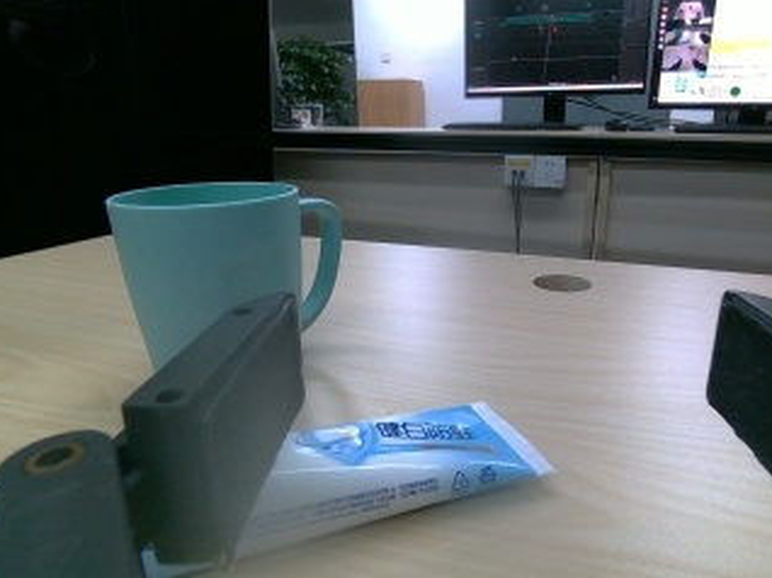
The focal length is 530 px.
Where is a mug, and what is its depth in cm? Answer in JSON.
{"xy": [207, 253], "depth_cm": 22.8}
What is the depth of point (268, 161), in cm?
163.9
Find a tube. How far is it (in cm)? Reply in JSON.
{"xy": [394, 465], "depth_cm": 18.4}
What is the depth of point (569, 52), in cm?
168.7
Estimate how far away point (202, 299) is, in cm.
23.5
